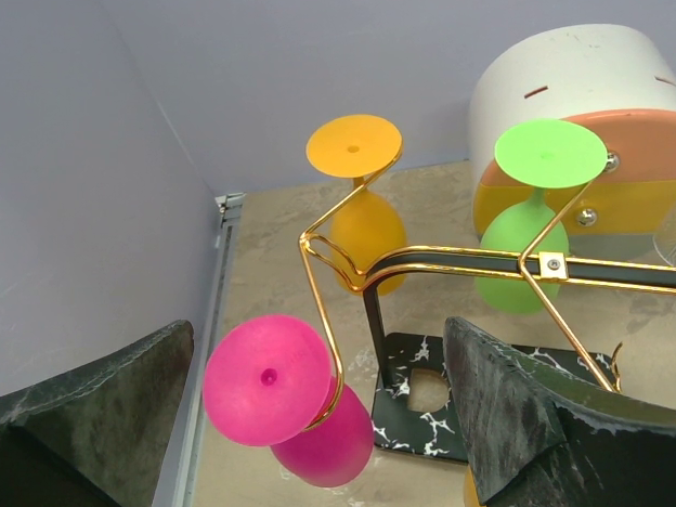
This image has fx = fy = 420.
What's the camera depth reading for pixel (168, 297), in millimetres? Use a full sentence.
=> Seen from the camera, pixel (168, 297) lies at a depth of 593 mm.
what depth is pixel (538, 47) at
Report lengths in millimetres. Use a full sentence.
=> From the lens, pixel (538, 47) is about 461 mm away.
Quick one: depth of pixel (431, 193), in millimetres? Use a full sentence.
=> The depth of pixel (431, 193) is 695 mm.
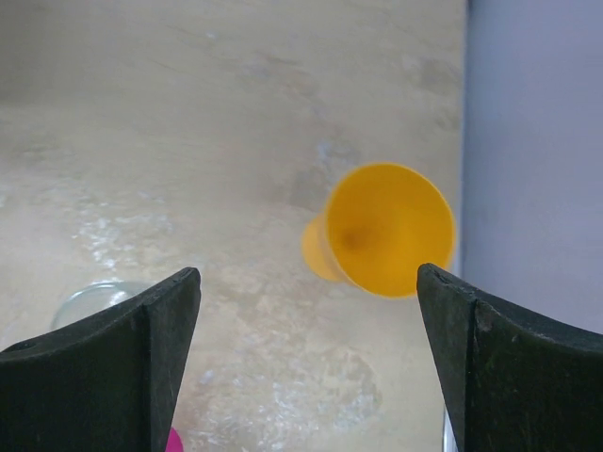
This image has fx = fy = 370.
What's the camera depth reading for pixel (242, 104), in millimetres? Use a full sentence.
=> Seen from the camera, pixel (242, 104) lies at a depth of 390 mm.
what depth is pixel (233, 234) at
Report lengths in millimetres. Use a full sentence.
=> From the lens, pixel (233, 234) is about 376 mm away.
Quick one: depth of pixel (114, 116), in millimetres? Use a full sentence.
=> The depth of pixel (114, 116) is 373 mm.
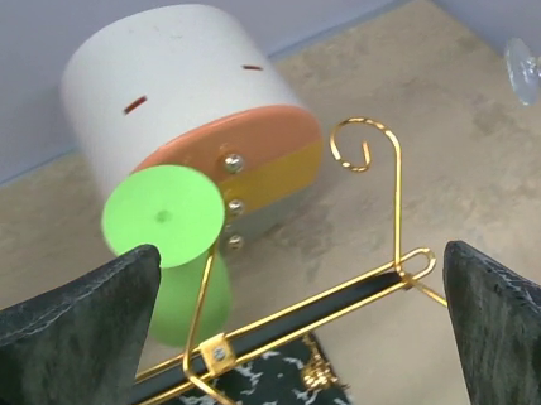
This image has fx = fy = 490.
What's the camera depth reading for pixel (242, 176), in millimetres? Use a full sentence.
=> Seen from the camera, pixel (242, 176) lies at a depth of 491 mm.
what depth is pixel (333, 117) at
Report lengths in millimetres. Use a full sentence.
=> From the lens, pixel (333, 117) is about 763 mm away.
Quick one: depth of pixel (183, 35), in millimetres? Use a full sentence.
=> The depth of pixel (183, 35) is 478 mm.
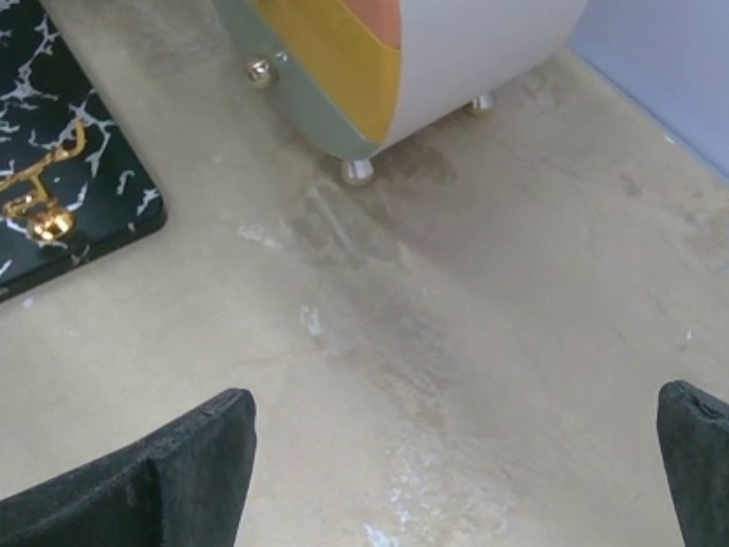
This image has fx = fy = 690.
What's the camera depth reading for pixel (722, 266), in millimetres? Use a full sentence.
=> Seen from the camera, pixel (722, 266) lies at a depth of 534 mm.
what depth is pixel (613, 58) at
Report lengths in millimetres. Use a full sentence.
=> From the lens, pixel (613, 58) is about 617 mm away.
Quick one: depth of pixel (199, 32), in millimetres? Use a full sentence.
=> The depth of pixel (199, 32) is 588 mm.
